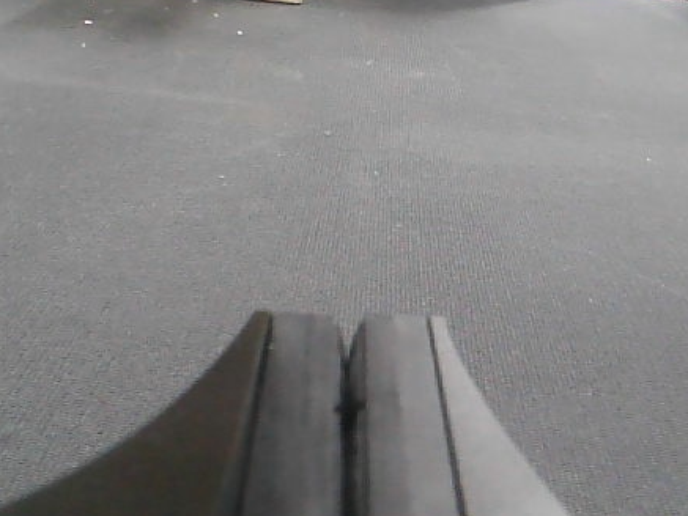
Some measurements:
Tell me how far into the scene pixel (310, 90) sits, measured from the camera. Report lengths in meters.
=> 0.652
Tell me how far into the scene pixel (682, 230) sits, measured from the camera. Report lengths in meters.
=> 0.496
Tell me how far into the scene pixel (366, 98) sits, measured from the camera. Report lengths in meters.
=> 0.647
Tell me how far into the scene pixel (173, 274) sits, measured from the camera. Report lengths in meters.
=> 0.377
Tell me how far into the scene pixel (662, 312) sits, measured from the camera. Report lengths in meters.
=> 0.405
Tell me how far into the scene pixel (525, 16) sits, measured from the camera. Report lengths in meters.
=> 0.998
